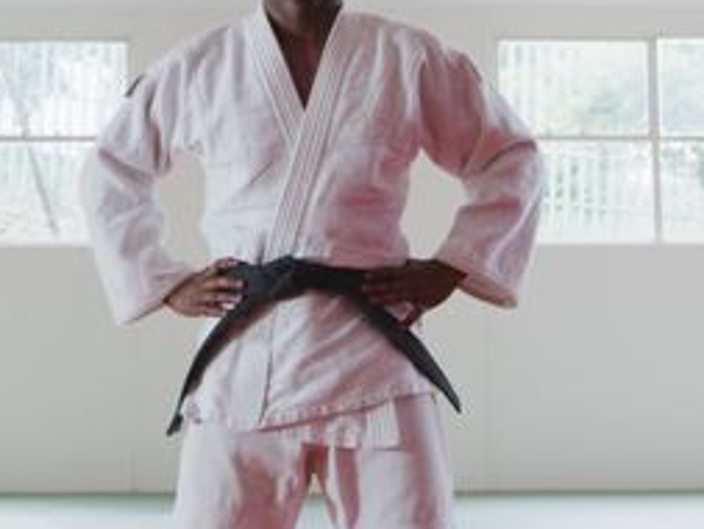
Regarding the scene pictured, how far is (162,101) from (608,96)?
5657mm

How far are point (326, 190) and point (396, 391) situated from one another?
0.92 ft

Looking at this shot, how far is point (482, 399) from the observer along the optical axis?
6831 mm

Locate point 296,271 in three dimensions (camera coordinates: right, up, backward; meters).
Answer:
(-0.07, -0.01, -1.55)

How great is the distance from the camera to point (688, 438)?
22.8ft

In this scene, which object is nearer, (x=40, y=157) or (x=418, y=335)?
(x=418, y=335)

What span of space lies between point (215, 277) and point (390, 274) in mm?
236

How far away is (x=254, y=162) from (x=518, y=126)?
1.33ft

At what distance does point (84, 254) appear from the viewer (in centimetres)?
681

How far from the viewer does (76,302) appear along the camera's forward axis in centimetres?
677

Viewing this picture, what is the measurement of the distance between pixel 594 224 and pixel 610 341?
2.23 ft

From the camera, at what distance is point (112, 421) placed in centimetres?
675

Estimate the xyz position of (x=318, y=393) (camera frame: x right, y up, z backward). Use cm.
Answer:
(-4, -16, -152)

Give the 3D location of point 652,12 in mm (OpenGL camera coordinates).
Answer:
(1770, 1489, -7035)

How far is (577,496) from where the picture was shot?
670 cm

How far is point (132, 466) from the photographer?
674 cm

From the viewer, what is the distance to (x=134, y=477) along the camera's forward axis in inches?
265

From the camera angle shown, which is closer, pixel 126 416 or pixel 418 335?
pixel 418 335

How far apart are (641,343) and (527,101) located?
154 centimetres

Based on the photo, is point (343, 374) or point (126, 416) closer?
point (343, 374)

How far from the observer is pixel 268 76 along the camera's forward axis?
165cm
